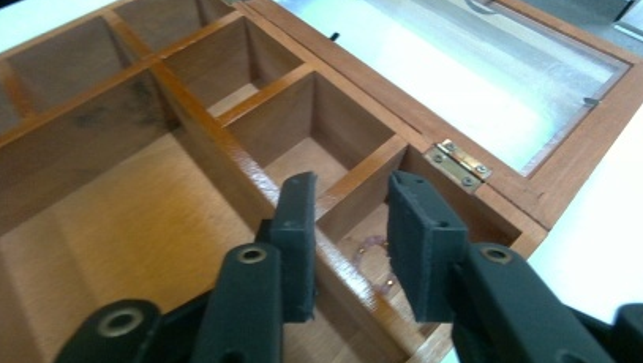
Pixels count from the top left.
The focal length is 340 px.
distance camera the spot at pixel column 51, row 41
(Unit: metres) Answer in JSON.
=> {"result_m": 0.200}
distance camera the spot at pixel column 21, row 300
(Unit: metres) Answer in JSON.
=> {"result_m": 0.169}
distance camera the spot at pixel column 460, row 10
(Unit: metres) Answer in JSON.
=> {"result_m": 0.278}
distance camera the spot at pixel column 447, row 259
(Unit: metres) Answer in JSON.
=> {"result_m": 0.074}
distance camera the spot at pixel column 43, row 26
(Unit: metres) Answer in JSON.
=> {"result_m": 0.281}
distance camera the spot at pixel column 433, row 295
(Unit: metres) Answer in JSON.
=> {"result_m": 0.077}
